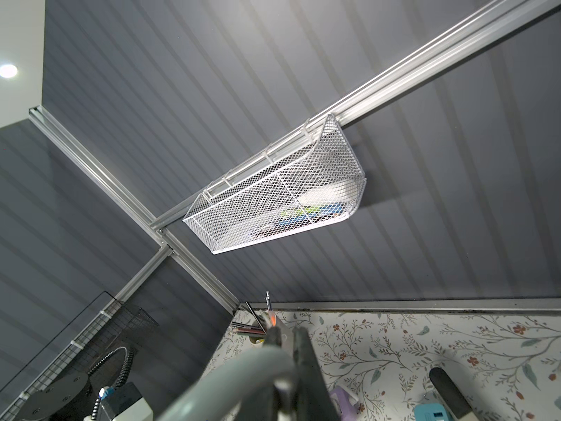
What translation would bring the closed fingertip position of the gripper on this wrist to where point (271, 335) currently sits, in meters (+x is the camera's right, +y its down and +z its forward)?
(-0.008, -0.002, 0.001)

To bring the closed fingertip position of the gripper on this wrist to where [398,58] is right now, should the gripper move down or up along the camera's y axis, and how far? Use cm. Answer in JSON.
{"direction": "up", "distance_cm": 23.0}

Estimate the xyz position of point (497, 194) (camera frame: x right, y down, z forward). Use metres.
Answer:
(0.327, -0.022, 0.339)

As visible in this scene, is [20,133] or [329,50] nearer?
[329,50]

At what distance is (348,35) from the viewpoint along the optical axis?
0.30m

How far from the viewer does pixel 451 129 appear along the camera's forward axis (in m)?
0.32

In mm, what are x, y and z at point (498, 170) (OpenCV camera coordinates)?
(310, -53, 320)

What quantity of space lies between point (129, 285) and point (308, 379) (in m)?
0.93

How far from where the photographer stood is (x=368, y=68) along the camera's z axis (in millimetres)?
313

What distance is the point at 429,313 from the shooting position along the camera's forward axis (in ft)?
1.66

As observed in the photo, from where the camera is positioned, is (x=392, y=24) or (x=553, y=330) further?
(x=553, y=330)

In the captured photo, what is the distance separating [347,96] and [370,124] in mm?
55

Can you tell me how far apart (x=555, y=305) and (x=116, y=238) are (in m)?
1.12

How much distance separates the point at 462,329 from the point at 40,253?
3.508ft

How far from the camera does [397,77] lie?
29.3 centimetres

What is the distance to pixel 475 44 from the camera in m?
0.24

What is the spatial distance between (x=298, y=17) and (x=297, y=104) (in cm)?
10.9

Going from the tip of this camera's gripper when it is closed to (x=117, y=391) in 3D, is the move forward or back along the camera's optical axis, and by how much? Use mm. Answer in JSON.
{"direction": "forward", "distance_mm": 164}

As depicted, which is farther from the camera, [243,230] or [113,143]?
[113,143]

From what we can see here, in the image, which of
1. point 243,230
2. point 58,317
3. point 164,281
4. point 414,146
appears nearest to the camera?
point 414,146

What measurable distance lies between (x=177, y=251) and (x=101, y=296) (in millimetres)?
256

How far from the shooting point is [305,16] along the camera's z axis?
12.17 inches

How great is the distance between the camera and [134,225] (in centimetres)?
88.0

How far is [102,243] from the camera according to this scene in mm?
804

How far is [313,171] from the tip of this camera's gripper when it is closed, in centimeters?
23.8

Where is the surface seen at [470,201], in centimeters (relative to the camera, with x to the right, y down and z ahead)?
(30.4, -1.4, 36.3)

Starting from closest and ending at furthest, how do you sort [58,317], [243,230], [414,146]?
[414,146] → [243,230] → [58,317]
